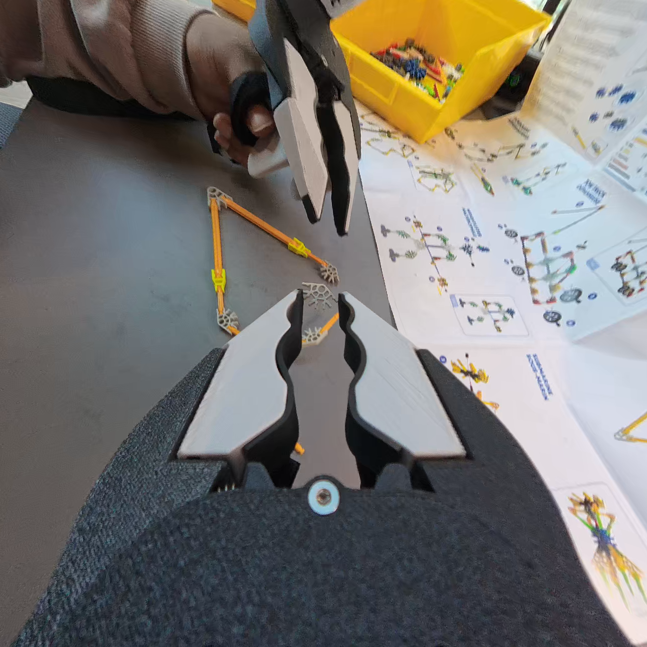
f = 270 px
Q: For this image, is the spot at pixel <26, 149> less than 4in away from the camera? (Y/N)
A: N.
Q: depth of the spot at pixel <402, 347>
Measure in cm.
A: 9.7
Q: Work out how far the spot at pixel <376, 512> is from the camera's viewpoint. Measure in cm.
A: 5.0
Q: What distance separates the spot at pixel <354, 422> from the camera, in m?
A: 0.072
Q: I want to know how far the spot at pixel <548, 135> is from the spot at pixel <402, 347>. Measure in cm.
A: 46.5
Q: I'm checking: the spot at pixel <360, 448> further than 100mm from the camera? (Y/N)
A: N.
